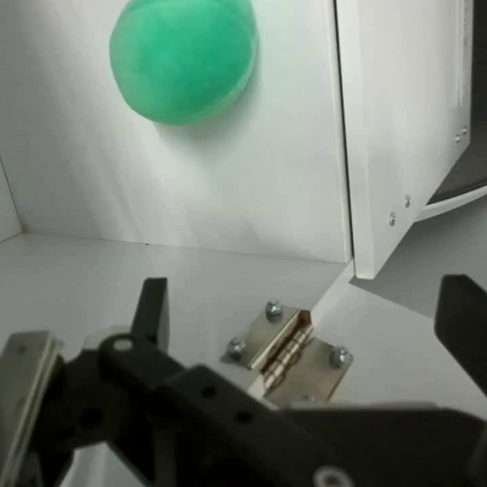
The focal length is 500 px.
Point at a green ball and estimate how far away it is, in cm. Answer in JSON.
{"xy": [184, 57], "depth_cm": 19.9}
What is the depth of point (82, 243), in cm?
34.7
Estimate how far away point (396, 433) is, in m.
0.089
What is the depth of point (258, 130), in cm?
24.9
